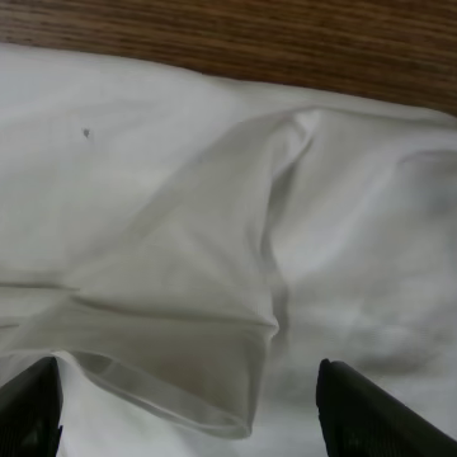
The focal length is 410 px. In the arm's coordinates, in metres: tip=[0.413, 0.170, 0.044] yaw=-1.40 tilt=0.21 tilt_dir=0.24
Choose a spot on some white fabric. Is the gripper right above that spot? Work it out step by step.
White fabric: pixel (194, 230)
Spot straight below the gripper: (200, 304)
Offset right in the picture ≈ -0.002 m
Offset up in the picture ≈ 0.026 m
Picture right, in the arm's axes = (cos(yaw), sin(yaw)) = (cos(-1.40), sin(-1.40)) = (0.170, -0.985)
Picture up, in the arm's axes = (-sin(yaw), cos(yaw)) = (0.985, 0.170)
Move = offset right * picture right + offset up * picture up = -0.002 * (0.170, -0.985) + 0.026 * (0.985, 0.170) = (0.025, 0.006) m
New position = tip + move = (0.413, 0.170) + (0.025, 0.006) = (0.438, 0.176) m
Distance to move = sqrt(0.025^2 + 0.006^2) = 0.026 m
Lined up (within 0.02 m)? 0.026 >= 0.02, so no
